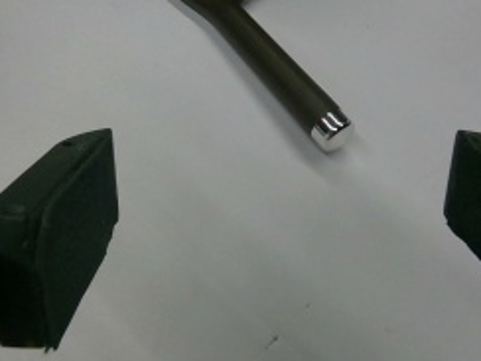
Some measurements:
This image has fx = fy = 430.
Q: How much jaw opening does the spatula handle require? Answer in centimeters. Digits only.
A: 1.7
